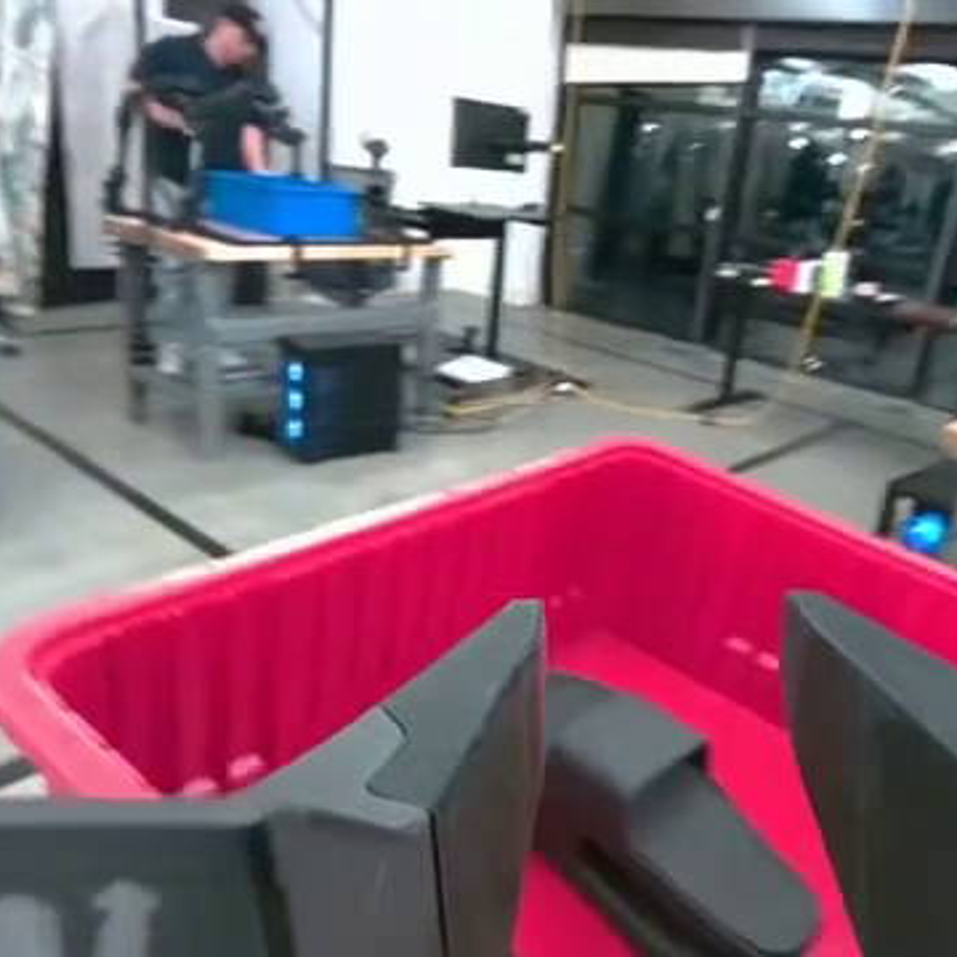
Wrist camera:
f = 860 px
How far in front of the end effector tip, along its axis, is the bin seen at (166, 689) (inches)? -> approximately 11.6 in
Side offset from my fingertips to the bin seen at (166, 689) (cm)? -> left by 23.9 cm
